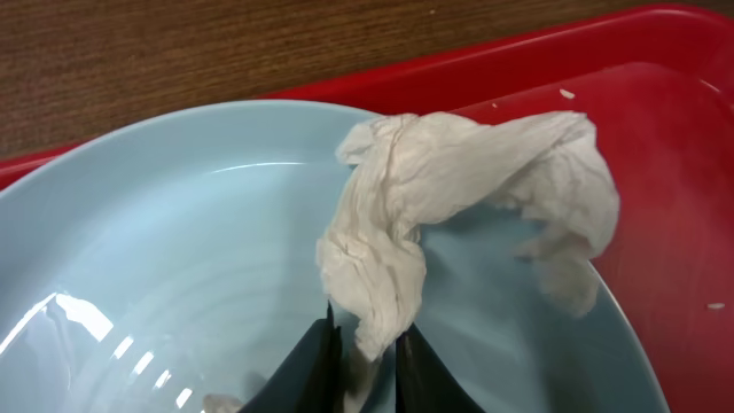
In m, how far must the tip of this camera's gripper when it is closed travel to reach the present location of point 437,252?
0.031

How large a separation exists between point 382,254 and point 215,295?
0.047 metres

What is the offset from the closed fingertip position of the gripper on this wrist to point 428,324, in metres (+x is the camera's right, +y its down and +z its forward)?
(0.018, -0.002, 0.006)

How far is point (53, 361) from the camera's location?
0.091 meters

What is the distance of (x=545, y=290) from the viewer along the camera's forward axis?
3.81 inches

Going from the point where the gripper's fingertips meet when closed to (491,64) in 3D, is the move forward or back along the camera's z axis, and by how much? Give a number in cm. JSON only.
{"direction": "forward", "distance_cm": 3.0}

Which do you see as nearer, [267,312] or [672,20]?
[267,312]

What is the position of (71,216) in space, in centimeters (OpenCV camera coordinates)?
(-7.6, 0.2, 9.5)

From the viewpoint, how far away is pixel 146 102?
125 mm

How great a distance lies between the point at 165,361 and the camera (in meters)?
0.094

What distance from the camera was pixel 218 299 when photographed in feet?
0.327

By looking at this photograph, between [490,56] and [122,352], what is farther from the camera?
[490,56]

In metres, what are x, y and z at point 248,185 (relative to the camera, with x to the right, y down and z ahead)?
(-0.035, -0.007, 0.109)

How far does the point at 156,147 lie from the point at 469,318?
0.095 meters

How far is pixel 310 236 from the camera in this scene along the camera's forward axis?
107 mm

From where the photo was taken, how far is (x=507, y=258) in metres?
0.100

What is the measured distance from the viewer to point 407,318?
86 millimetres

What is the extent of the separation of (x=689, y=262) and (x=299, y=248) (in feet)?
0.416

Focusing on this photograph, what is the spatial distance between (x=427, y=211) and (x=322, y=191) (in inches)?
1.28

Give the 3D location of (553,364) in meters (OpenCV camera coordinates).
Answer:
(0.049, 0.041, 0.096)

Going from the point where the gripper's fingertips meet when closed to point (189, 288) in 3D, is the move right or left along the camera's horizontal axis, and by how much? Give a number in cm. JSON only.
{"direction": "left", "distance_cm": 4.6}

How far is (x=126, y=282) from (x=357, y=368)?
64 millimetres

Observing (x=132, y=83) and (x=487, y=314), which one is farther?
(x=132, y=83)

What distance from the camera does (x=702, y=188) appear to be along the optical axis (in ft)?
0.426

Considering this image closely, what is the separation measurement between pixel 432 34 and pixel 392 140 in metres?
0.070
